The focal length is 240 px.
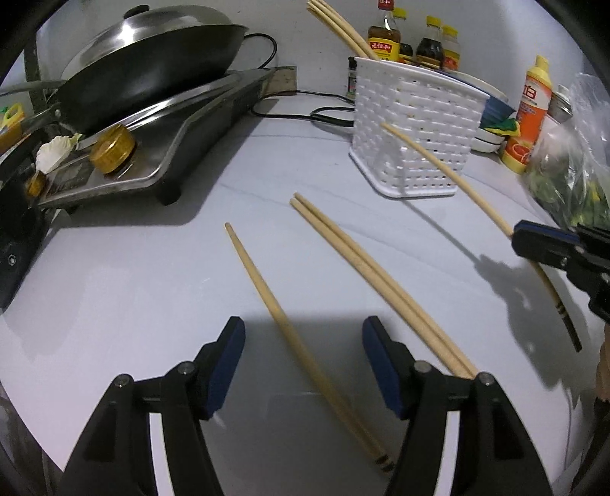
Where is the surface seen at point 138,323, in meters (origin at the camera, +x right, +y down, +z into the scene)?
(-0.113, 0.044, 0.128)

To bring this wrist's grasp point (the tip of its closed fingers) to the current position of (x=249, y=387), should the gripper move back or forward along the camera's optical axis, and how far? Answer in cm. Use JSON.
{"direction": "back", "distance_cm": 2.3}

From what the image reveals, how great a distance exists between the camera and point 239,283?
0.147 metres

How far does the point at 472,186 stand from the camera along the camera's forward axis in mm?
216

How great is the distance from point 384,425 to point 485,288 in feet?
0.402

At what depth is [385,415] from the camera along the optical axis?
0.095m

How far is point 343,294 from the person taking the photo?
0.140m

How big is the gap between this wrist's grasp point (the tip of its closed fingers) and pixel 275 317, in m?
0.015

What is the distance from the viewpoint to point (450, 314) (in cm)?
12.7

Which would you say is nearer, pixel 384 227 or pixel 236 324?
pixel 236 324

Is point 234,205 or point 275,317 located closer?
point 275,317

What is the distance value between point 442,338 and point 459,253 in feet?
0.262

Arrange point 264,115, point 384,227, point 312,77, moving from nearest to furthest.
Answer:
point 384,227 < point 264,115 < point 312,77

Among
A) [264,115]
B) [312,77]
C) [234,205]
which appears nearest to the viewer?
[234,205]

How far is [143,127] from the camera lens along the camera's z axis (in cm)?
16.1

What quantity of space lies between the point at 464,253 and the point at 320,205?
12.8 cm

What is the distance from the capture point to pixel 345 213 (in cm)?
18.3

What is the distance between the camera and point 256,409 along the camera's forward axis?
100 mm

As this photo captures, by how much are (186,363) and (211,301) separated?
0.067m

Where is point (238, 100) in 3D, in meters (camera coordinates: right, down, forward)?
(-0.087, -0.217, 0.256)

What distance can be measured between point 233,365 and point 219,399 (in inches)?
0.93

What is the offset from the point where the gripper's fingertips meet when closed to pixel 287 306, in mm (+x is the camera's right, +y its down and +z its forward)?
(-8, -7, 6)

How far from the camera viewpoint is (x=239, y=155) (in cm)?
25.5

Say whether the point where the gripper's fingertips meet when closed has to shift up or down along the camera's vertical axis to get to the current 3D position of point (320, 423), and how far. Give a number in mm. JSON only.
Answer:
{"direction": "down", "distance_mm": 46}

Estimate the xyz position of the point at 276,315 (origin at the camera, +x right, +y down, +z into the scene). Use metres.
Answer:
(-0.015, 0.032, 0.132)

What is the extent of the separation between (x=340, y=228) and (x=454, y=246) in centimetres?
9.7
